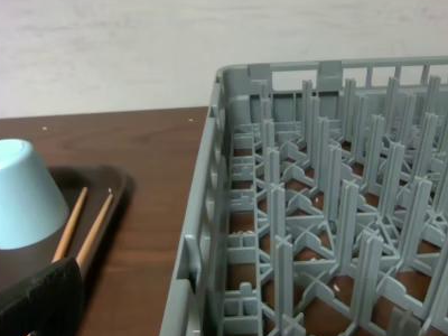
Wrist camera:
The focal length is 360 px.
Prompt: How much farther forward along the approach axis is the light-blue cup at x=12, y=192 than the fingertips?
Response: About 197 millimeters.

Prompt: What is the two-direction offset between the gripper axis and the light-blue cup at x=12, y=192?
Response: Left by 221 millimeters, down by 88 millimeters.

